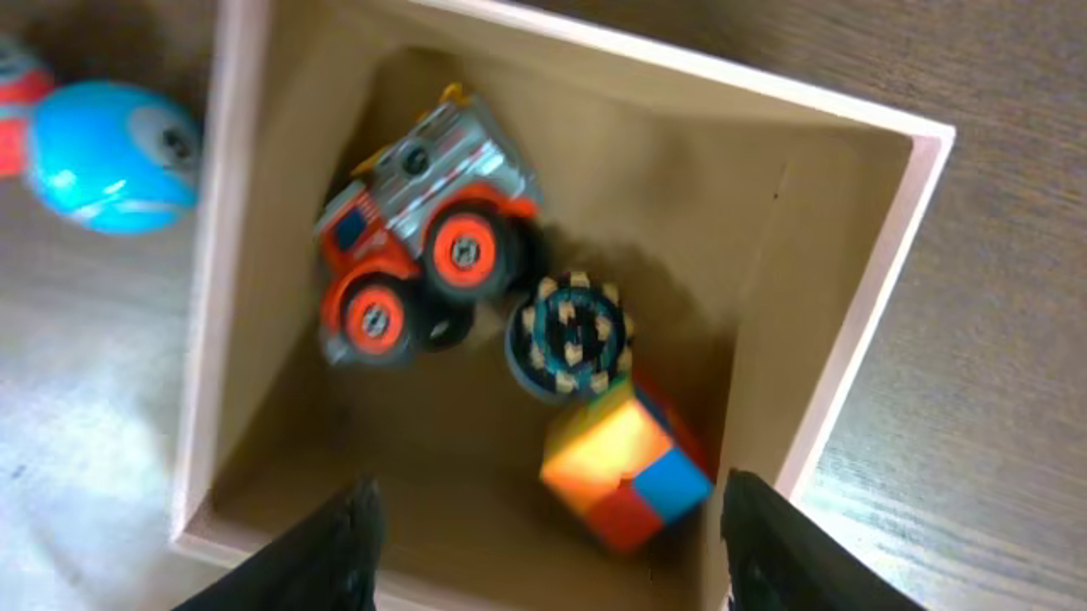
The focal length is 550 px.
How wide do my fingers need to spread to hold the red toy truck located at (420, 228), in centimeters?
9.7
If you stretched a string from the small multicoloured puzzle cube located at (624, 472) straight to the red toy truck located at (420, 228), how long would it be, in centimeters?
12.3
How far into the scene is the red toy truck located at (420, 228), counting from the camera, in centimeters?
20.1
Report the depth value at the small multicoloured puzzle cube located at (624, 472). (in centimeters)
21.8
